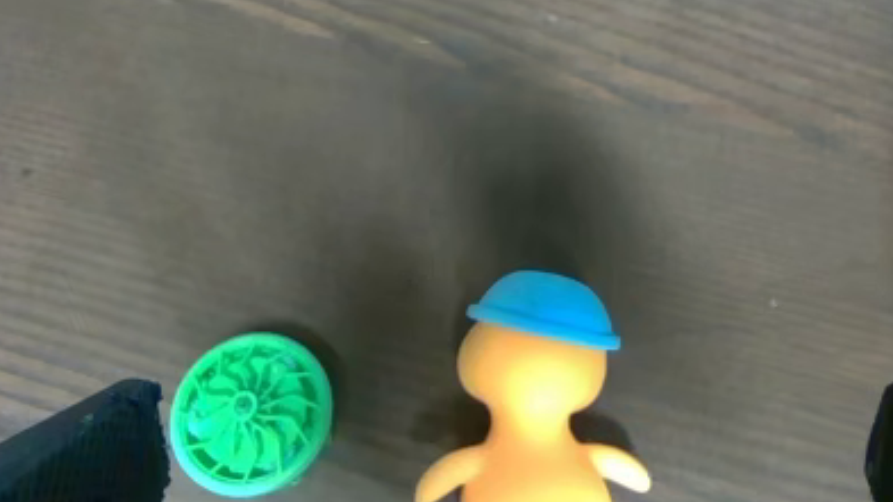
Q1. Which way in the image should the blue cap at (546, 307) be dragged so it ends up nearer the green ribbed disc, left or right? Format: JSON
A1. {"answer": "left"}

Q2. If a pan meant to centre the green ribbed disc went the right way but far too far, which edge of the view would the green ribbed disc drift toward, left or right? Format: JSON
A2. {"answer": "right"}

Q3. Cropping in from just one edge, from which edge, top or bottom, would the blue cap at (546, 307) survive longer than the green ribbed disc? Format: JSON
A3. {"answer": "bottom"}

